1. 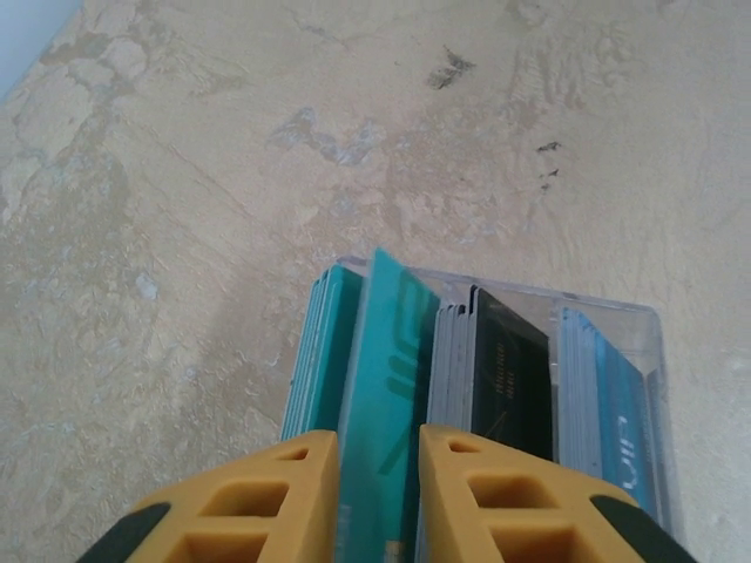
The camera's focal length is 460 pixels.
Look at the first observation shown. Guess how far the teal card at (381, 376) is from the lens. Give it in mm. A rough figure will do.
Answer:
115
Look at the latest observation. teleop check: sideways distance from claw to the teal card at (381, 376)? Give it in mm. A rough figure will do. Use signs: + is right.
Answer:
+2
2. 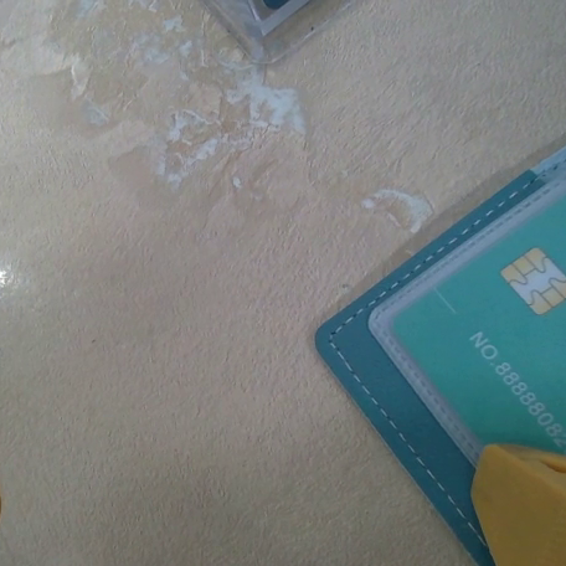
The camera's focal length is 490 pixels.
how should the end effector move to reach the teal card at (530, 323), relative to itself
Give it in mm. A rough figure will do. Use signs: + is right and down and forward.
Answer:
+58, -26, +13
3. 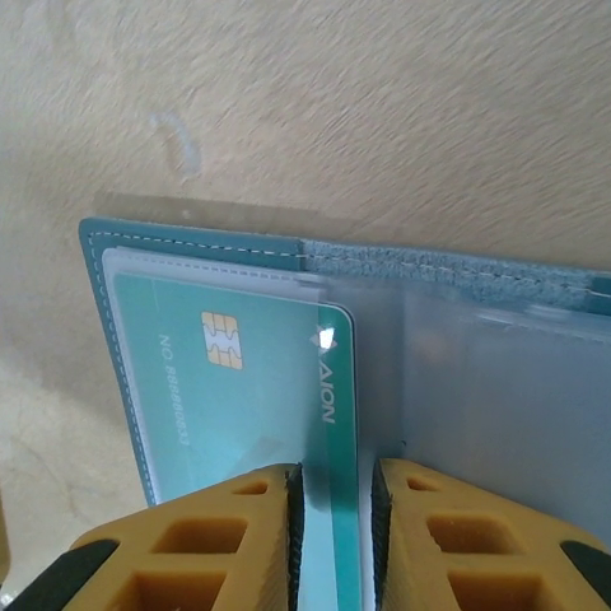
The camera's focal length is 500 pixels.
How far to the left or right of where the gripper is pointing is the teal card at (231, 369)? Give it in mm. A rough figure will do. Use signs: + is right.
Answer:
-22
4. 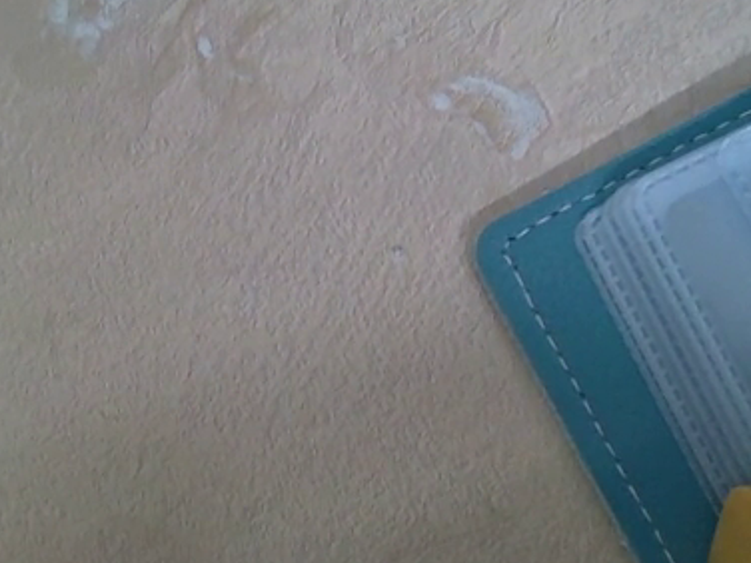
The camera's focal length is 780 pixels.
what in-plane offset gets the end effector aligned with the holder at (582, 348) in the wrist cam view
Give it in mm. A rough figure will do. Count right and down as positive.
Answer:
+31, -19
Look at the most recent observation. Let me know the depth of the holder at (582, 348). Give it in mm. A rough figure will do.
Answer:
94
